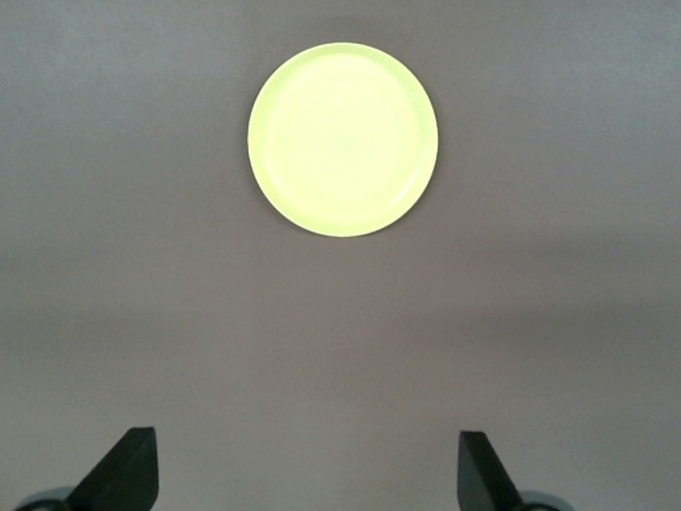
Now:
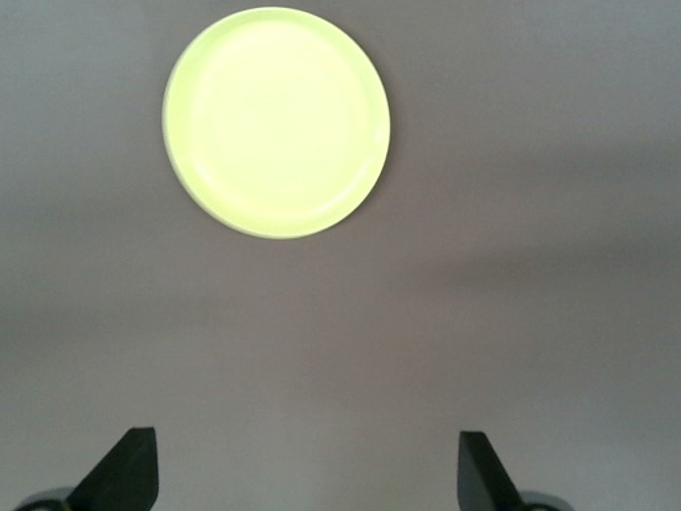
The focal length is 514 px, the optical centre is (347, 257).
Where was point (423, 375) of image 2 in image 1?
[441, 376]
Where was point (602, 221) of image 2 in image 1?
[606, 251]
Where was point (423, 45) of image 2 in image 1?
[470, 88]
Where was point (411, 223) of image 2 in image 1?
[445, 236]
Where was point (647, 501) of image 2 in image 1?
out of view
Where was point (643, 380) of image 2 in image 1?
[634, 399]
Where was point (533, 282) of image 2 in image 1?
[544, 299]
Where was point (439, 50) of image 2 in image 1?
[483, 94]
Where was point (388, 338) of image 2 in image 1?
[413, 338]
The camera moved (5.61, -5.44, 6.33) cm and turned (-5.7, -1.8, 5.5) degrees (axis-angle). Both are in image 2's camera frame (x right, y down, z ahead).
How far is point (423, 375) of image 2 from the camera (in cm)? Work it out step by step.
Match in image 1: (441, 376)
Lens distortion: small
Without the rotation = (441, 376) rotated by (5.7, 1.8, -5.5) degrees = (464, 314)
Shift in y = 314 - 375 = -61 px
Pixels from centre = 314 - 257 = 57 px
Depth = (focal length * move down - pixels from centre * move ahead) / shift = (514 * (-5.44) - 57 * 6.33) / (-61) = (-2796.16 - 360.81) / (-61) = -3156.97 / (-61) = 51.8 cm
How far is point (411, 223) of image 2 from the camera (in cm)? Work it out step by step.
Match in image 1: (445, 236)
Lens distortion: small
Without the rotation = (445, 236) rotated by (5.7, 1.8, -5.5) degrees = (458, 174)
Shift in y = 174 - 223 = -49 px
Pixels from centre = 174 - 257 = -83 px
Depth = (focal length * move down - pixels from centre * move ahead) / shift = (514 * (-5.44) - (-83) * 6.33) / (-49) = (-2796.16 - (-525.39)) / (-49) = -2270.77 / (-49) = 46.3 cm
